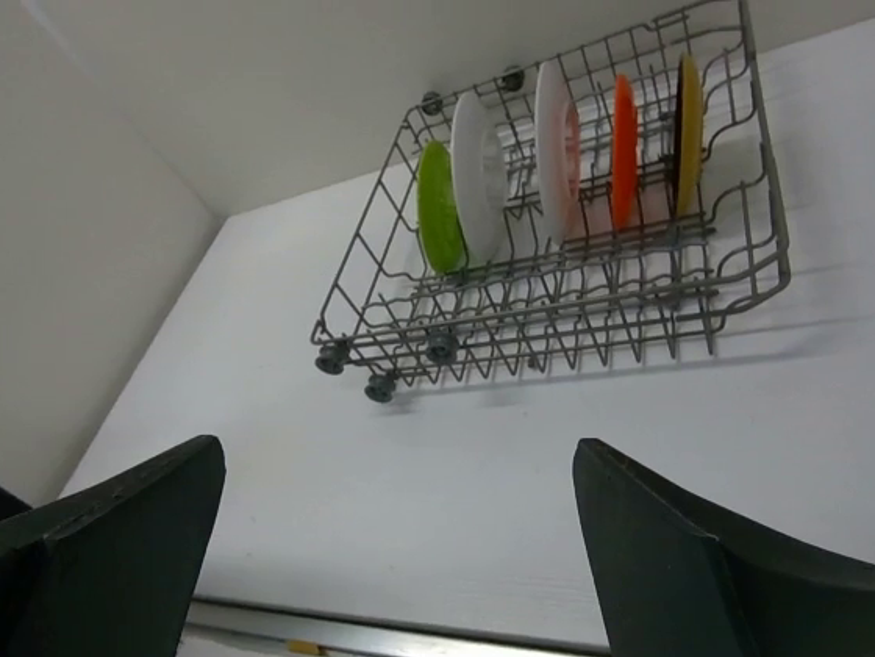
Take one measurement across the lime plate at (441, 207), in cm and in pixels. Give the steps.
Physical span: about 14.2 cm
Edges: (425, 145), (447, 273)
Span in the image = sqrt((447 - 425)^2 + (273 - 145)^2) = 130 px
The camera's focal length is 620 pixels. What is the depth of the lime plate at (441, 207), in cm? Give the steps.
Distance from the camera = focal length * physical span / span in the image = 620 * 14.2 / 130 = 67.7 cm
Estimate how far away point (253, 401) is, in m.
0.78
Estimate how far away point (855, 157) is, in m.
0.56
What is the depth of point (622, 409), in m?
0.52
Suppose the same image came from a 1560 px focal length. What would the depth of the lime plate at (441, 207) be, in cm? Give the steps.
Distance from the camera = focal length * physical span / span in the image = 1560 * 14.2 / 130 = 170.4 cm
